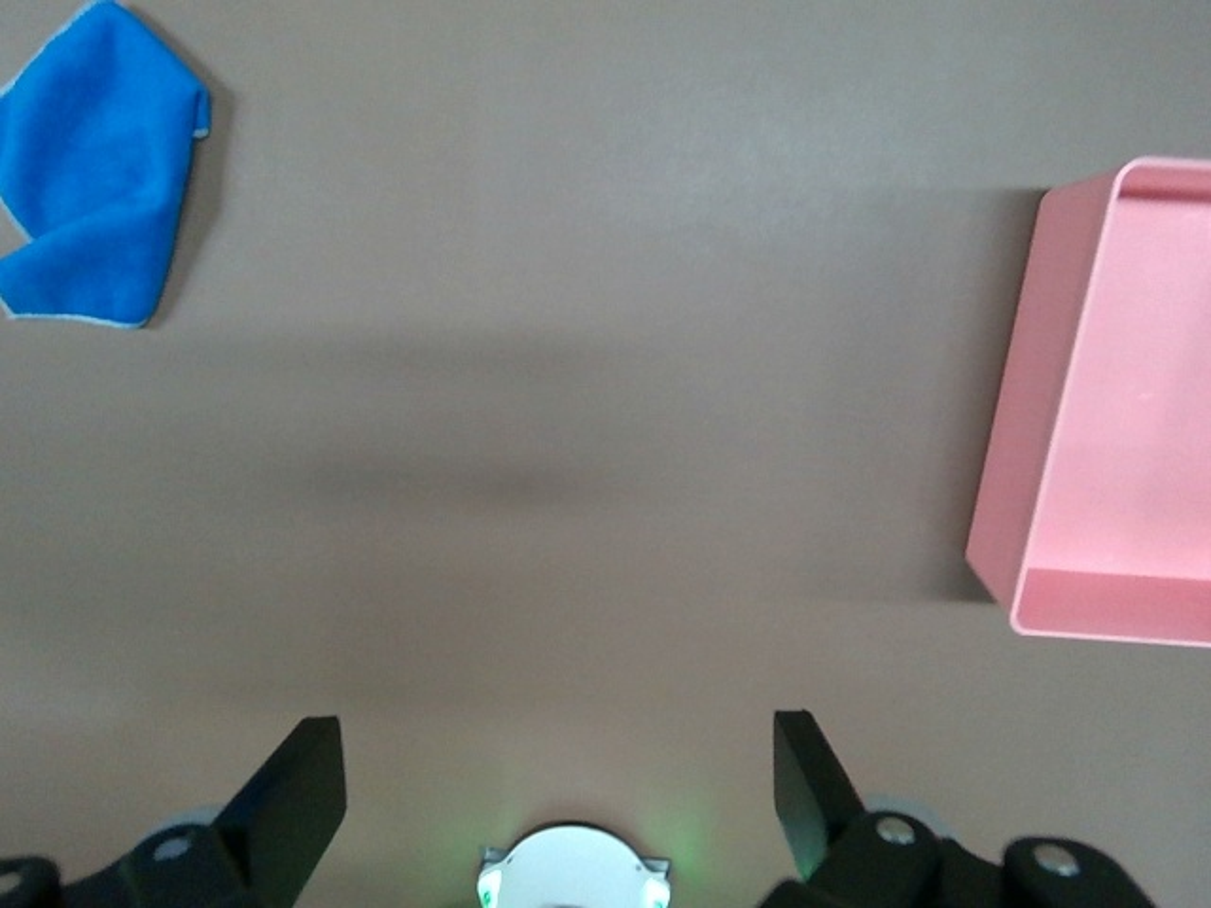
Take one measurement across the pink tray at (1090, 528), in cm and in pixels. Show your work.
Real span ≈ 31.7 cm
Opposite edges: (1088, 180), (1088, 636)
Apparent span = 636 - 180 = 456 px
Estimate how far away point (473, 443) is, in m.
0.608
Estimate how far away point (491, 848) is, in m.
0.730
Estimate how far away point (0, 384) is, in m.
0.611
